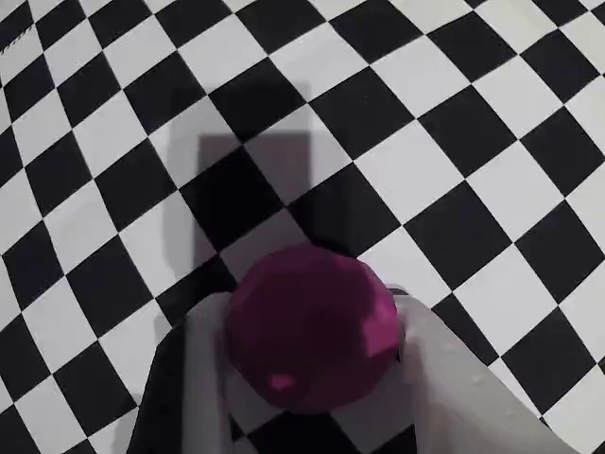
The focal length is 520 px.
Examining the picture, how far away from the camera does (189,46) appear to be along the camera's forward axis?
0.464 ft

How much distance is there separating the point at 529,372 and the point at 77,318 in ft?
0.386

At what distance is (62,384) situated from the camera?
11.6 cm

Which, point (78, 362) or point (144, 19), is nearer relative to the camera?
point (78, 362)

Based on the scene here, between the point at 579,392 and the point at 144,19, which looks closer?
the point at 579,392

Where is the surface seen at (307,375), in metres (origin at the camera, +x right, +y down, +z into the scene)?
(-0.007, 0.030, 0.100)

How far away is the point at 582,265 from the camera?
0.121 m

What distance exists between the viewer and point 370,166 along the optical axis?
13.0 centimetres

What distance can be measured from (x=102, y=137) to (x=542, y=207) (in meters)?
0.124

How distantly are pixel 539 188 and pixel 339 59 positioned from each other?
65mm

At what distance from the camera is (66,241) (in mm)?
127

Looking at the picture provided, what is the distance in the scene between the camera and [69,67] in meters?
0.143

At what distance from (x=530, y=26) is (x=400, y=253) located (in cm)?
8.4

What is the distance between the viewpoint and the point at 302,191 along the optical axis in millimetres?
128

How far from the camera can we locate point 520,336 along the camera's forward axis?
0.386ft

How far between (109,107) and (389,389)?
0.364 ft

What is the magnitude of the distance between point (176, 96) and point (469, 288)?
95mm

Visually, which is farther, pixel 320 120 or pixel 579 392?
pixel 320 120

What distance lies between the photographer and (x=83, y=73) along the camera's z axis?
0.141m

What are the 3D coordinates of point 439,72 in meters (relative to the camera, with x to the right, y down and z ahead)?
(0.027, -0.042, 0.136)

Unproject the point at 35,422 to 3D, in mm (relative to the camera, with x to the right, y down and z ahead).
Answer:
(-88, 57, 113)
